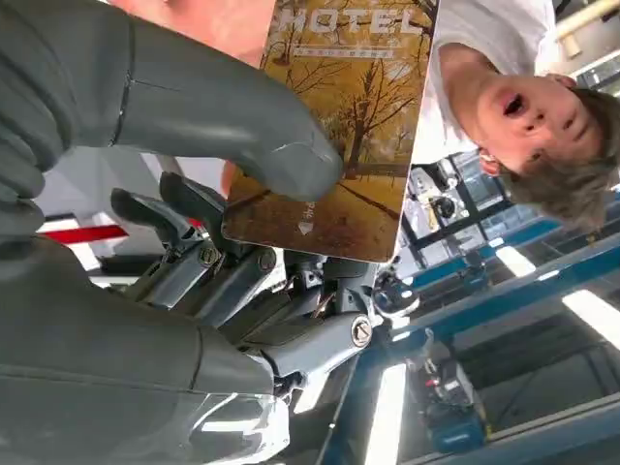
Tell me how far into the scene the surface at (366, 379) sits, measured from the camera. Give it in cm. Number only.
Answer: 341.4
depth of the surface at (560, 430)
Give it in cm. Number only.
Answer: 193.4
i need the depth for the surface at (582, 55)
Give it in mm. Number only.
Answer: 2445
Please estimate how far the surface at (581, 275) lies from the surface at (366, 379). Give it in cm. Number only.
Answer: 192.2
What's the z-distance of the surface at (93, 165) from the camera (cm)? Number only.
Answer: 131.5
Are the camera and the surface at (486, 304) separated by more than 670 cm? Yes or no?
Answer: No
